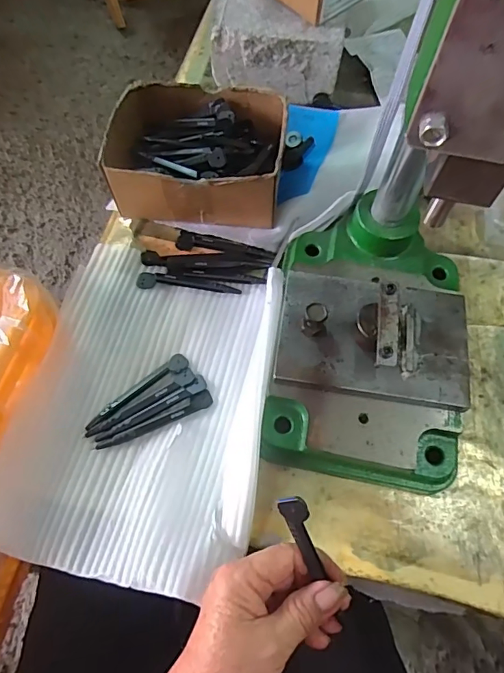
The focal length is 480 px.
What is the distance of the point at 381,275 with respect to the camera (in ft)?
1.387

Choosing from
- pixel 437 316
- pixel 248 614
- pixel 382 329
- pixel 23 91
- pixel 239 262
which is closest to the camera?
pixel 248 614

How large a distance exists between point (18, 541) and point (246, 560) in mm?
177

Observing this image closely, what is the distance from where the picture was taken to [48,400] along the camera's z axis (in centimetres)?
39.5

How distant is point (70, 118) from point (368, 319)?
1.198 meters

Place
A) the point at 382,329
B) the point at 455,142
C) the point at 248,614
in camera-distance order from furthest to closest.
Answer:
1. the point at 382,329
2. the point at 248,614
3. the point at 455,142

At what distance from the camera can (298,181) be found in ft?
1.583

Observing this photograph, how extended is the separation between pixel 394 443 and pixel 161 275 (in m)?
0.257

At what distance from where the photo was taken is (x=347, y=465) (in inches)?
14.42

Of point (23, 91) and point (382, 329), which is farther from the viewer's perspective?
point (23, 91)

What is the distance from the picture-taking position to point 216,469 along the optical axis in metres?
0.370

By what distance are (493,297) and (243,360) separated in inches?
9.80

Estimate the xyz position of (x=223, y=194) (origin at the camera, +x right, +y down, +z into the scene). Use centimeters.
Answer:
(-2.6, -12.8, 42.8)

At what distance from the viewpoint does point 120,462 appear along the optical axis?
0.376 m

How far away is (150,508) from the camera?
1.139 ft

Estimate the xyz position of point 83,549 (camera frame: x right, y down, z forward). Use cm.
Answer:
(-12.0, 15.2, 33.9)

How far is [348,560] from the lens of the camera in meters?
0.345

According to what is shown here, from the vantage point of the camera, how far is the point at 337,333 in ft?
1.250

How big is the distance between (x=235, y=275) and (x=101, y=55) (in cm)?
124.8

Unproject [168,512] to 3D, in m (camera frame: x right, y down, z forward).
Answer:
(-0.060, 0.127, 0.344)

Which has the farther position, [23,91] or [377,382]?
[23,91]

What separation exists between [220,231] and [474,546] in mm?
348

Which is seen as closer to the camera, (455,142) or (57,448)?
(455,142)
